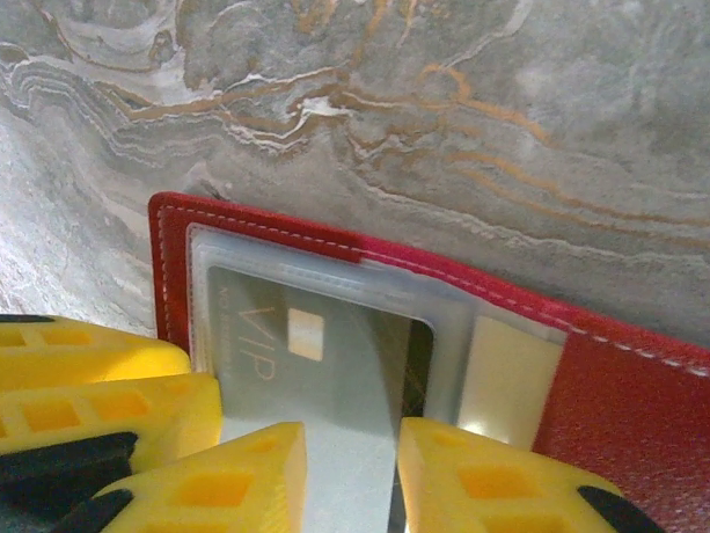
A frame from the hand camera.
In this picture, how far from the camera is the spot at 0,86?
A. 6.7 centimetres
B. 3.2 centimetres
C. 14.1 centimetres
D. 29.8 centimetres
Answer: C.
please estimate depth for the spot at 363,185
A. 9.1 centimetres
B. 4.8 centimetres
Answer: A.
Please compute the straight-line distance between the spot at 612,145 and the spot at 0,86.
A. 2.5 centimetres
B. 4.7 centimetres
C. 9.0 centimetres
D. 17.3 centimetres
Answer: D.
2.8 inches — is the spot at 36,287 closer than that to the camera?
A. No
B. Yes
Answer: A.
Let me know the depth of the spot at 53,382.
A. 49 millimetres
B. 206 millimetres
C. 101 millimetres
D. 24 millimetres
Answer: C.
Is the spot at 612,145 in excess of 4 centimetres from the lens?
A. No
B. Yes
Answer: B.
